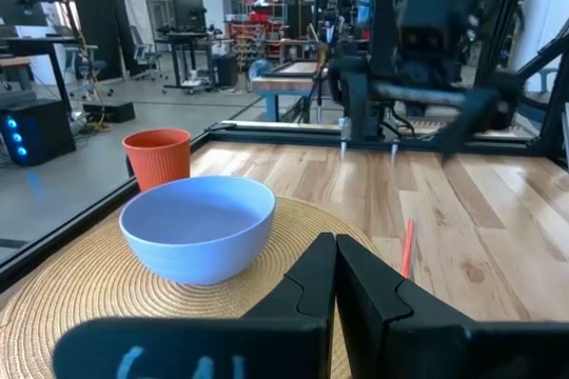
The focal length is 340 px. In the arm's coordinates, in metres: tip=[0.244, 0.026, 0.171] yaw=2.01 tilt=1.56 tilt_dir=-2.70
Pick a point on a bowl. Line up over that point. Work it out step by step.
Bowl: pixel (195, 224)
Going straight down, the gripper lands: below the image
Error right in the image: about -0.143 m
Error up in the image: about 0.260 m
Image right, in the arm's axes = (cos(yaw), sin(yaw)) = (cos(2.01), sin(2.01)) = (-0.425, 0.905)
Image up, in the arm's axes = (-sin(yaw), cos(yaw)) = (-0.905, -0.425)
Move = error right * image right + error up * image up = -0.143 * (-0.425, 0.905) + 0.260 * (-0.905, -0.425) = (-0.175, -0.240) m
New position = tip + move = (0.244, 0.026) + (-0.175, -0.240) = (0.069, -0.214) m
Distance to move = sqrt((-0.175)^2 + (-0.240)^2) = 0.297 m
Lined up before moving (within 0.02 m)? 0.297 >= 0.02, so no
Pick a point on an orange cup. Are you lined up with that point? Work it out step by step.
Orange cup: pixel (155, 159)
Going straight down, the gripper lands: below the image
Error right in the image: about -0.198 m
Error up in the image: about 0.304 m
Image right, in the arm's axes = (cos(yaw), sin(yaw)) = (cos(2.01), sin(2.01)) = (-0.425, 0.905)
Image up, in the arm's axes = (-sin(yaw), cos(yaw)) = (-0.905, -0.425)
Move = error right * image right + error up * image up = -0.198 * (-0.425, 0.905) + 0.304 * (-0.905, -0.425) = (-0.191, -0.308) m
New position = tip + move = (0.244, 0.026) + (-0.191, -0.308) = (0.053, -0.282) m
Distance to move = sqrt((-0.191)^2 + (-0.308)^2) = 0.362 m
Lined up (within 0.02 m)? 0.362 >= 0.02, so no
